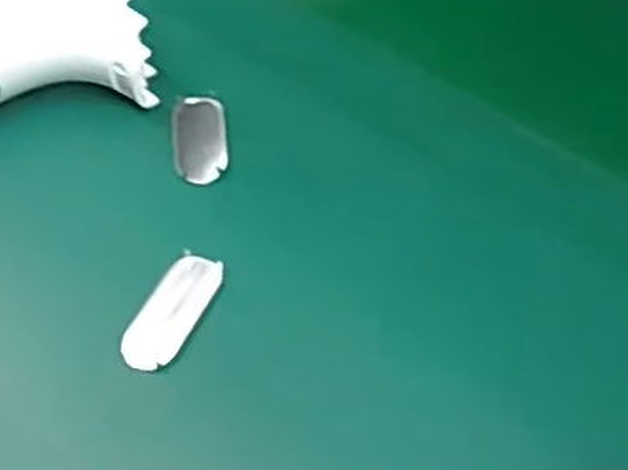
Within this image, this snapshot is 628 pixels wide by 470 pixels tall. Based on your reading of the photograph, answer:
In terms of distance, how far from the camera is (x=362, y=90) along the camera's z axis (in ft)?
1.616

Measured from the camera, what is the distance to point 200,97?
502 mm

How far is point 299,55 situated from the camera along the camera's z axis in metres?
0.505

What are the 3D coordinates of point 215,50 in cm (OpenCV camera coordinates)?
(-5.2, -9.8, 50.2)

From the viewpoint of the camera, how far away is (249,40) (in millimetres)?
509

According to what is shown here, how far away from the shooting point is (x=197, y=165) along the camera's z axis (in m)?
0.468

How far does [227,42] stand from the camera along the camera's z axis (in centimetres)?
50.6

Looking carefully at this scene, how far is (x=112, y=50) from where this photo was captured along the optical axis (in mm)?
485

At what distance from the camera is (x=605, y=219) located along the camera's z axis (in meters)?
0.434

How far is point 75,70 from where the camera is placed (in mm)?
491
